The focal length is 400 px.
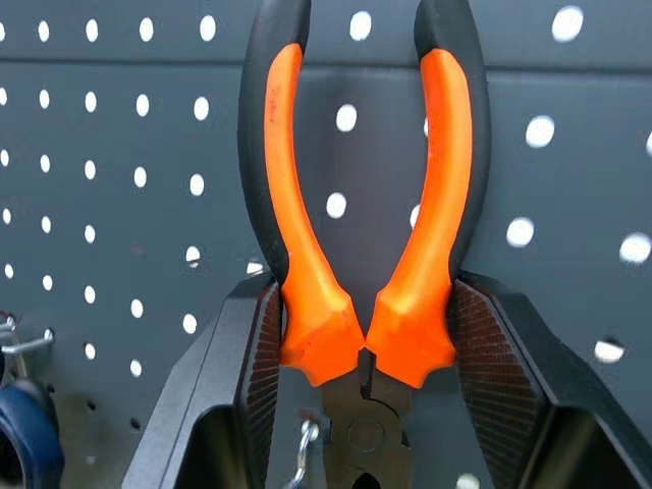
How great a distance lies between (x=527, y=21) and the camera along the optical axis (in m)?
0.09

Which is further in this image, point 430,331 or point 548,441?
point 430,331

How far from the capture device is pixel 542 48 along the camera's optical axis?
0.307 ft

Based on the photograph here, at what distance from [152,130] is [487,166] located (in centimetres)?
10.5

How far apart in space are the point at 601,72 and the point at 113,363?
17.3 centimetres

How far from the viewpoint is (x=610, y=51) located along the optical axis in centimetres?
9.1

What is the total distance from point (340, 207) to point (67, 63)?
0.12 m

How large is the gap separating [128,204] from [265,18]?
8.6 centimetres

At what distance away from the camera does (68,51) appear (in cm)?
14.5

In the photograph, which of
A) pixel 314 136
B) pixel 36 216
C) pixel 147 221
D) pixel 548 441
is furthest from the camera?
pixel 36 216

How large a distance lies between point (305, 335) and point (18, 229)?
0.14 meters

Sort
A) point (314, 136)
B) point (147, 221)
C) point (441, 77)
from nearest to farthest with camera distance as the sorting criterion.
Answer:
1. point (441, 77)
2. point (314, 136)
3. point (147, 221)

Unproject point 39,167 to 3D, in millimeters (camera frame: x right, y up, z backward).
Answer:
(-110, 30, -154)

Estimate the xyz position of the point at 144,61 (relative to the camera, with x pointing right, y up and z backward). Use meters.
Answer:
(-0.059, 0.061, -0.133)

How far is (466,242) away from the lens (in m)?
0.09

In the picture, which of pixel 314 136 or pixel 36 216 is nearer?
pixel 314 136

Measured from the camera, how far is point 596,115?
0.09 metres

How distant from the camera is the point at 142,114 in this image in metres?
0.14

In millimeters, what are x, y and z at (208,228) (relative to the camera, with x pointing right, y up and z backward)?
(-36, 5, -127)

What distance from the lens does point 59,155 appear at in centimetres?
14.9

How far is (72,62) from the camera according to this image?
0.14 m

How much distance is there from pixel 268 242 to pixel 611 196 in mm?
80

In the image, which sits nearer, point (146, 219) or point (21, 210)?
point (146, 219)
